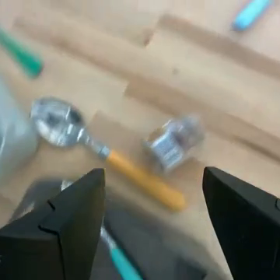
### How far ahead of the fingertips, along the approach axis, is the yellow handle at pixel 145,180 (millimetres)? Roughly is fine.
141 mm.

